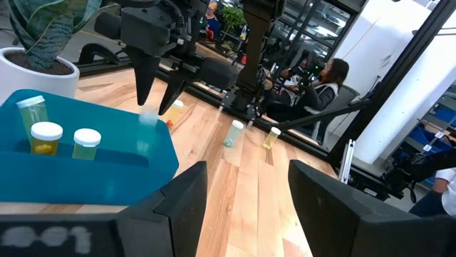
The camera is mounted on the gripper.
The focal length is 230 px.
In the pointing direction, the distance still to close between the jaws and the pill bottles at [87, 143] is 14.3 cm.
Relative to where the jaws point in the wrist view, the basket at [107, 179] is 8.2 cm down.
The basket at [107, 179] is positioned to the gripper's left.
The approach depth from the fingertips to the basket at [107, 179] is about 12.4 cm.
The horizontal offset in the image from the tool tip to the pill bottles at [87, 143] is 17.2 cm to the left.
